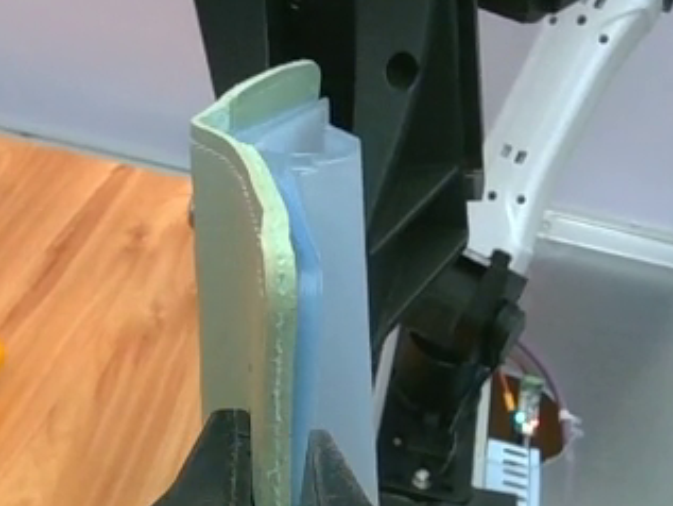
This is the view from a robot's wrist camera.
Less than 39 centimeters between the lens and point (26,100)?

nope

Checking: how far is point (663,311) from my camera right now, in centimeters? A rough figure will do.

84 centimeters

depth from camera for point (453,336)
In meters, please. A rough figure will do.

0.61 meters

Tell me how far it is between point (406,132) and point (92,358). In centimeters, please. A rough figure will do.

51 centimeters

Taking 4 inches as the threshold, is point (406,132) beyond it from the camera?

yep

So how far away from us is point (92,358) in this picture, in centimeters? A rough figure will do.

68 centimeters

